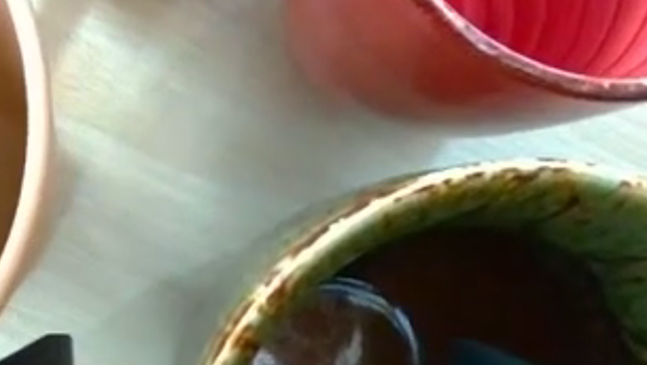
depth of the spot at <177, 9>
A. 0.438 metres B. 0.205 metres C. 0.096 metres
B.
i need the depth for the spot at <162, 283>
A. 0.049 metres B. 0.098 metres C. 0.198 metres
C.
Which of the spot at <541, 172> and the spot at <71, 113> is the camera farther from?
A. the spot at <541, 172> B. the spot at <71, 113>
B.
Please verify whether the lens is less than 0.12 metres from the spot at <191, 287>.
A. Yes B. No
B.
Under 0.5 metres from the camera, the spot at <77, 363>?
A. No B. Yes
B.
